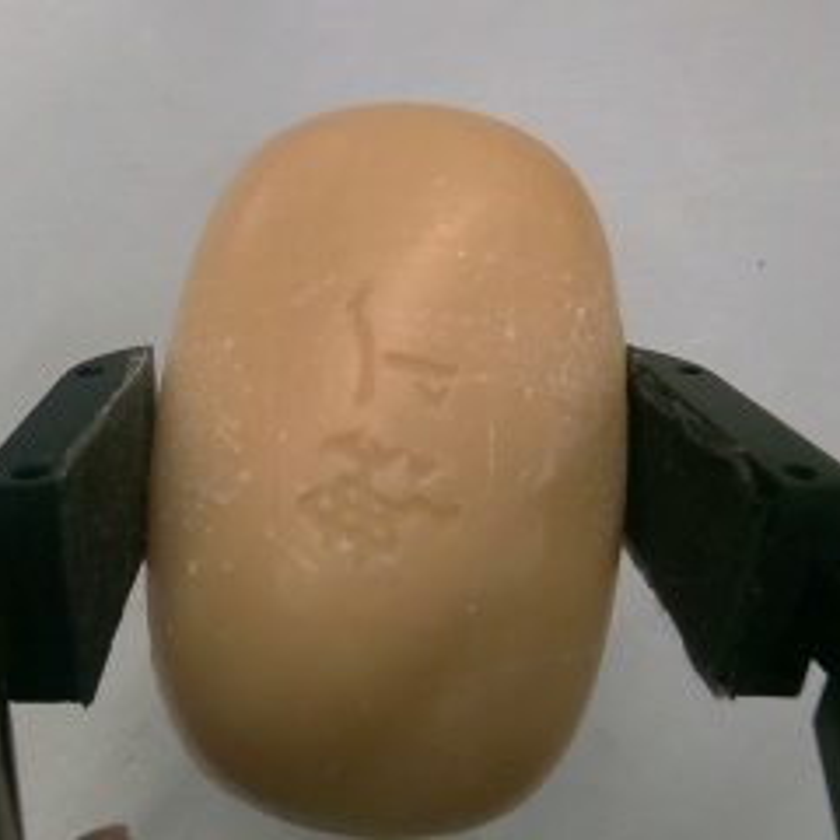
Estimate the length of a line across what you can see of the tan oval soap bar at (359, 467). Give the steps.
Real size ~ 5.8 cm
Edges: (156, 456), (621, 483)
Size in the image = sqrt((621 - 156)**2 + (483 - 456)**2) = 466 px
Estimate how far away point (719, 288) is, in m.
0.169
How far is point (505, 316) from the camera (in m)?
0.089
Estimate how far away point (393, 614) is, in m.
0.082
